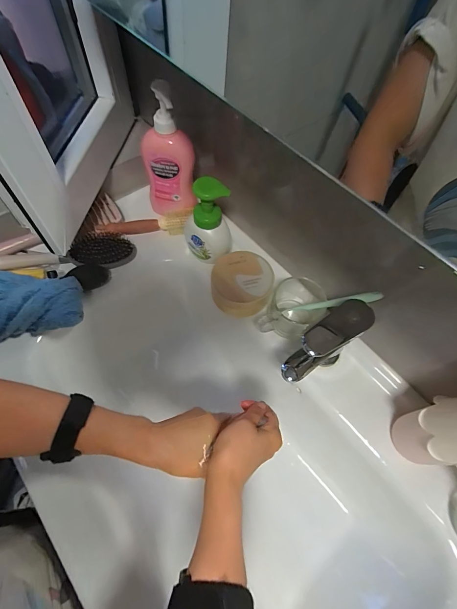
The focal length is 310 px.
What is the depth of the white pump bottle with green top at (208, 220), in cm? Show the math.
Endpoints: (205, 176), (209, 263)
Real span ≈ 14.5 cm
Span in pixels = √((209 − 205)² + (263 − 176)²) = 87 px
Distance from the camera = focal length × real span / span in pixels = 310 × 14.5 / 87 = 51.7 cm
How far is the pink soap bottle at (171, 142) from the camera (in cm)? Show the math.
Endpoints: (153, 81), (178, 215)
Real span ≈ 23.7 cm
Span in pixels = √((178 − 153)² + (215 − 81)²) = 136 px
Distance from the camera = focal length × real span / span in pixels = 310 × 23.7 / 136 = 54.0 cm
